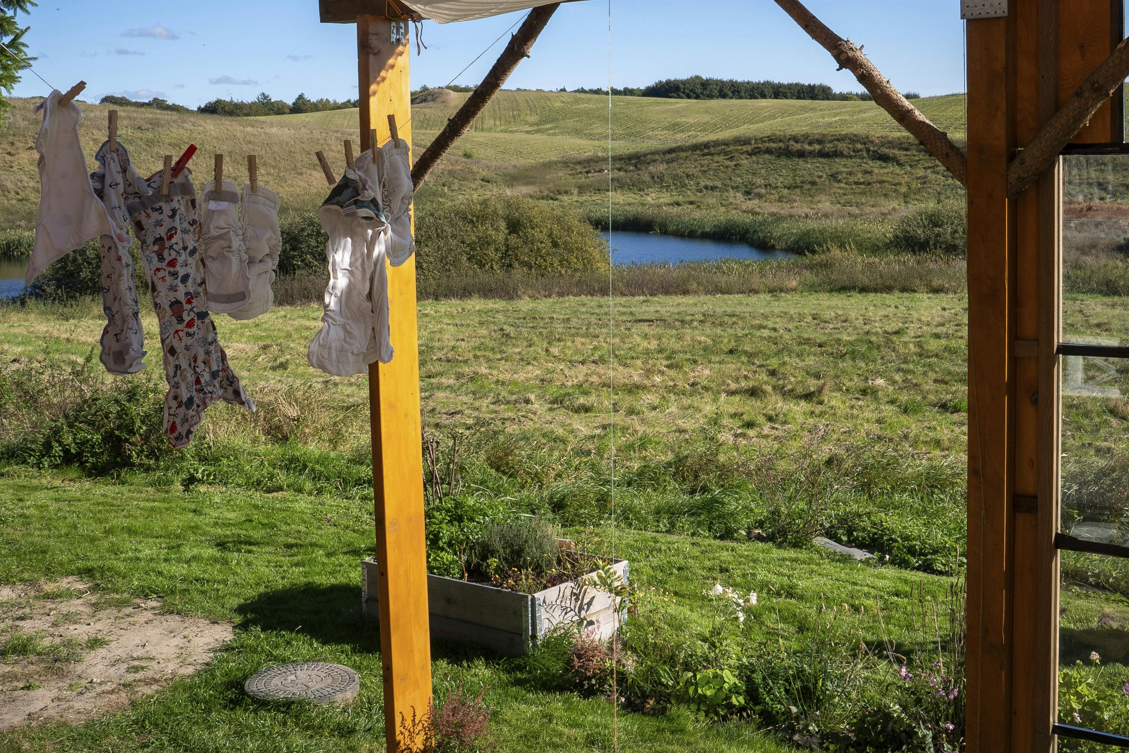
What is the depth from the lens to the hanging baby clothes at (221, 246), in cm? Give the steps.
Edges: (211, 183), (227, 312)
Real span across the view ≈ 31.6 cm
Span in the image = sqrt((227 - 211)^2 + (312 - 183)^2) = 130 px
Focal length ≈ 1120 px
Distance = focal length * real span / span in the image = 1120 * 31.6 / 130 = 272.2 cm
